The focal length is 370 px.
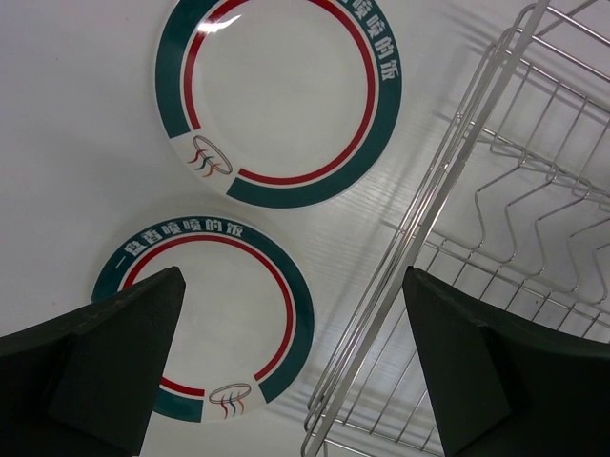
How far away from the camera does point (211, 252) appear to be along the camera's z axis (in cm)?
33.6

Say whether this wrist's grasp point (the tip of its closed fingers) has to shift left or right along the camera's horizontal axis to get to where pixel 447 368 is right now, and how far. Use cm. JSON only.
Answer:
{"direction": "right", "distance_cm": 4.6}

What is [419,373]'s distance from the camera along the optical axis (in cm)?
38.1

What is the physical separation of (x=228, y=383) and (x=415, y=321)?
27.9 centimetres

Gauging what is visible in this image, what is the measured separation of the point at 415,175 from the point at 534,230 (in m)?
0.133

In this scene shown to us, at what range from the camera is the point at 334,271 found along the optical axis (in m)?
0.353

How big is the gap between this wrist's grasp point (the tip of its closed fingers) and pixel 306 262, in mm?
201

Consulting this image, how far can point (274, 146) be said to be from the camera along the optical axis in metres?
0.322

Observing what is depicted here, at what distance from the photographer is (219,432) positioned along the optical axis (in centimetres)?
37.7

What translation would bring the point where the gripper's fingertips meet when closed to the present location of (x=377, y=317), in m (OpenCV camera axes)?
(0.056, 0.045, 0.117)

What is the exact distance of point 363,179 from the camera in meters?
0.338

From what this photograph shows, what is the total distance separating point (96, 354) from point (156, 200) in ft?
0.851

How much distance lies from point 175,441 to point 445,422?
1.175ft

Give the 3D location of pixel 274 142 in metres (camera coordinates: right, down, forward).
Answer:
(-0.029, -0.074, 0.321)

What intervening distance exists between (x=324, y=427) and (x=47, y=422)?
0.768 ft

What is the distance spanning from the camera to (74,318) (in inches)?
3.65

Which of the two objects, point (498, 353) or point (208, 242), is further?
point (208, 242)

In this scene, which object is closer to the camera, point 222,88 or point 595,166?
point 222,88

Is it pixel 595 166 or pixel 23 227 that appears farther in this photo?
pixel 595 166

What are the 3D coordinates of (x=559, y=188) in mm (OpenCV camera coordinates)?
(241, -38, 354)

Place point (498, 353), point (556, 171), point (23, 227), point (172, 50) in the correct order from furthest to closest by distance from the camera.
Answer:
point (556, 171)
point (23, 227)
point (172, 50)
point (498, 353)

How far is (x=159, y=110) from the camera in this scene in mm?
297

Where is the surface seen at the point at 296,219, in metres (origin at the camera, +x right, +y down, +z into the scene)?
(-0.011, -0.009, 0.341)

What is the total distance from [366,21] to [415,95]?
74 mm

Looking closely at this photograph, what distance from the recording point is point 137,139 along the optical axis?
1.037ft

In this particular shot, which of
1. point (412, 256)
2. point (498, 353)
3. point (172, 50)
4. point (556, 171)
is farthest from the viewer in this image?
point (556, 171)

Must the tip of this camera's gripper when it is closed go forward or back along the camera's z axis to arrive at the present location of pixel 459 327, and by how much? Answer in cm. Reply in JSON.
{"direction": "back", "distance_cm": 5.4}
